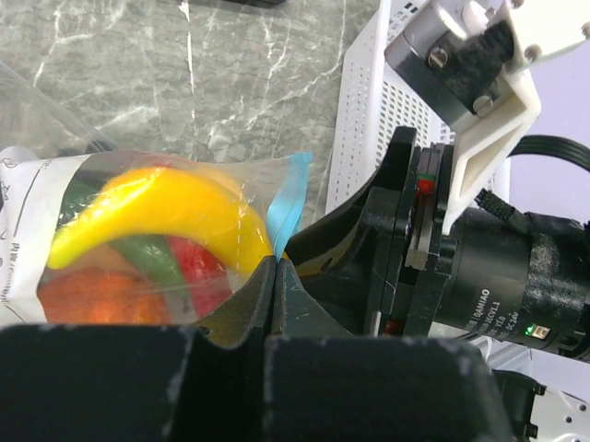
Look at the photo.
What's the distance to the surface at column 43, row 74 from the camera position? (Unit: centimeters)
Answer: Around 28.3 centimeters.
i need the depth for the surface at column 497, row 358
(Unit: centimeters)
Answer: About 65.1 centimeters from the camera.
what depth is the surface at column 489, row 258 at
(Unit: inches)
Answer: Its depth is about 5.6 inches.
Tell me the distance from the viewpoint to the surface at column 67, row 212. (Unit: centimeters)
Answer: 15.7 centimeters or so.
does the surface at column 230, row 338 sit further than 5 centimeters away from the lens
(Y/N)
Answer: Y.
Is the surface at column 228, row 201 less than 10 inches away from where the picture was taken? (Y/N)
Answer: Y.
